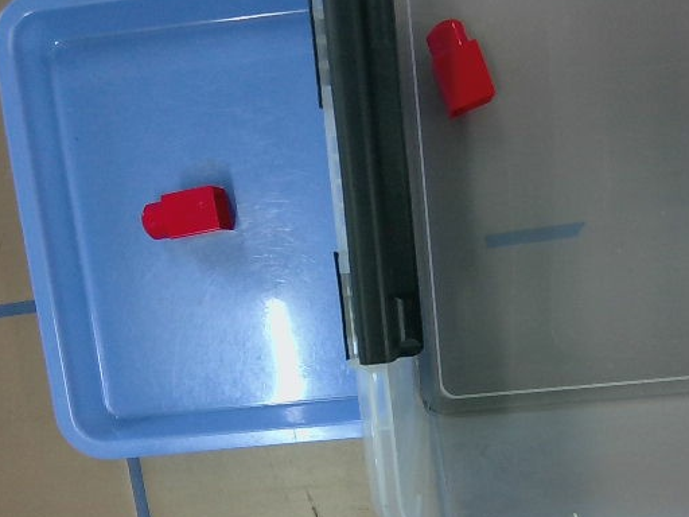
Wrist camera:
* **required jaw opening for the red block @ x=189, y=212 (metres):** 0.03
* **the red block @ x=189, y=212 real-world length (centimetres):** 6
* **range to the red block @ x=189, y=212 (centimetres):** 44
